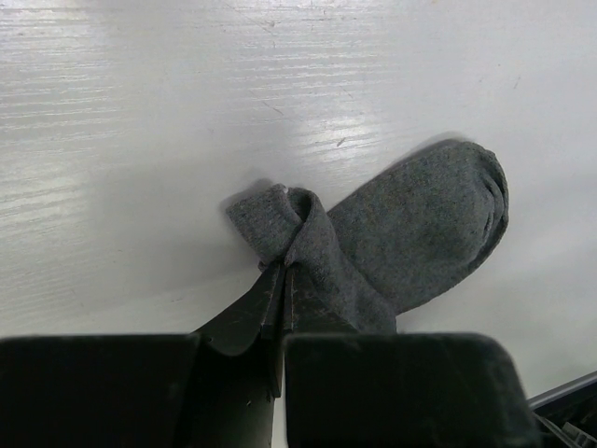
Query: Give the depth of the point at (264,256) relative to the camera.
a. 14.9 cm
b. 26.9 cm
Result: a. 14.9 cm
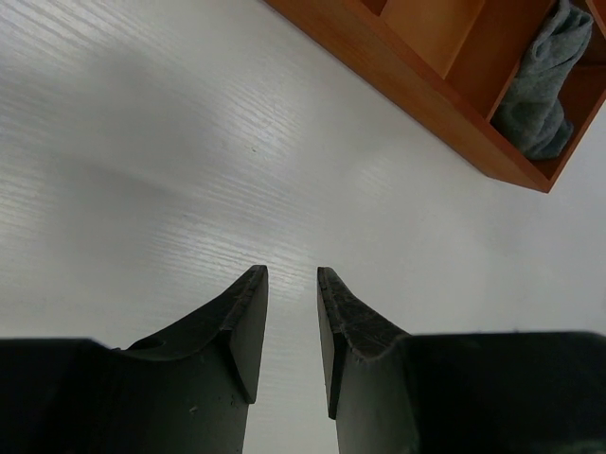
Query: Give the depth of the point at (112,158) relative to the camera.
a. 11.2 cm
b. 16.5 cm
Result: b. 16.5 cm
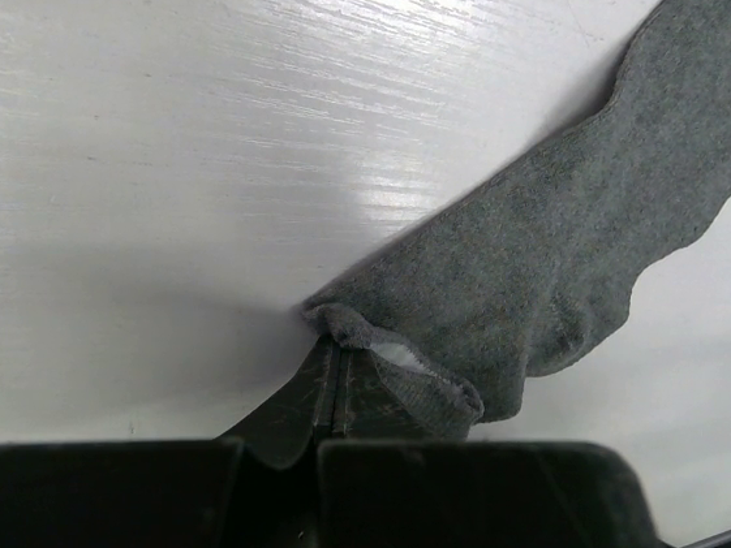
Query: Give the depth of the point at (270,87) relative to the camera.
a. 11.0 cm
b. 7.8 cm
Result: a. 11.0 cm
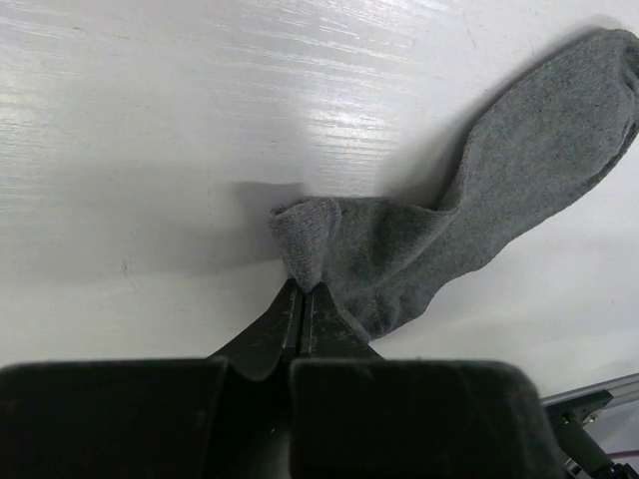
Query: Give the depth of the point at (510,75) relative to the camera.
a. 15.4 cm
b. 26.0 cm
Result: a. 15.4 cm
